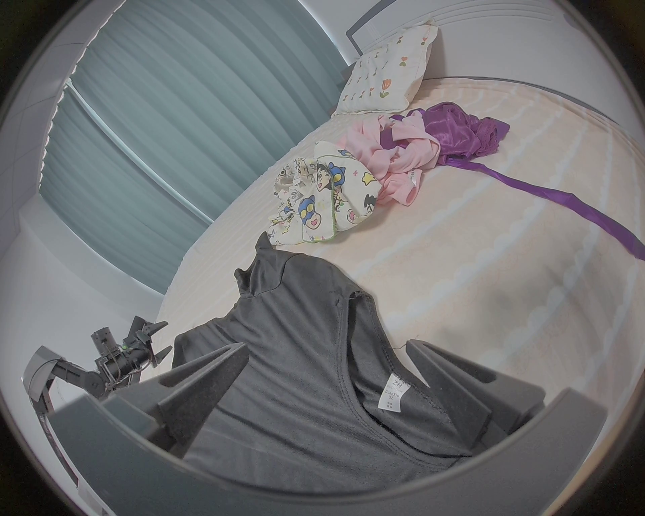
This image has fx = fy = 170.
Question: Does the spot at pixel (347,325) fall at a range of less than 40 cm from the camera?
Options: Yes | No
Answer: Yes

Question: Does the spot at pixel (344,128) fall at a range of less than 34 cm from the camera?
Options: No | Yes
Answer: No

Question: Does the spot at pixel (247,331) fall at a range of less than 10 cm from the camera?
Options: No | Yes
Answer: No

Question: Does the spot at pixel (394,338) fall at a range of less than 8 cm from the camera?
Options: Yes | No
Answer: No

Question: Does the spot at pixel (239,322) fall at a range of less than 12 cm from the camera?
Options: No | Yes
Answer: No

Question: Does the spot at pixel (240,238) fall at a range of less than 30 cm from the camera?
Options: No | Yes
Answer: No

